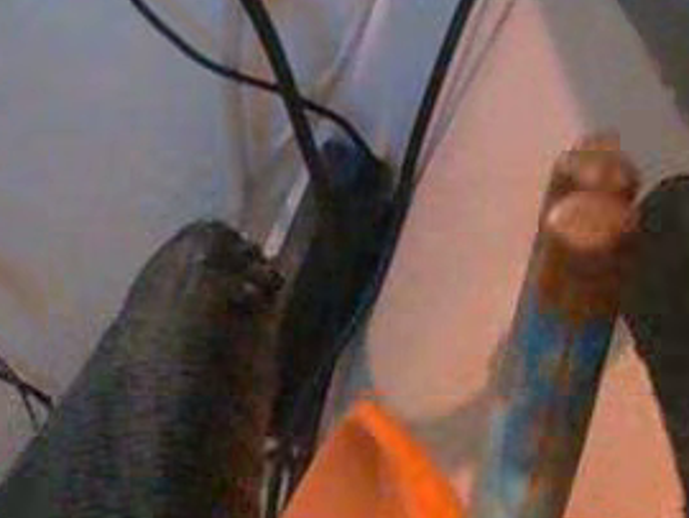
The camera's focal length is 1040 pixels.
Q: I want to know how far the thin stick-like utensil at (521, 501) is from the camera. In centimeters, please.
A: 10.4 cm.
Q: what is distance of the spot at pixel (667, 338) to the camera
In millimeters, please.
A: 95 mm.
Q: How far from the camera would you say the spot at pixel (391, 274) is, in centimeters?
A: 42.8 cm.
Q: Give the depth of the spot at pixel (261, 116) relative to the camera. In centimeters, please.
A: 44.4 cm.
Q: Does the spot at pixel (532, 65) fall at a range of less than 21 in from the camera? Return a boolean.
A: True
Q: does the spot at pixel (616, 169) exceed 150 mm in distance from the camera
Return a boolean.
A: False
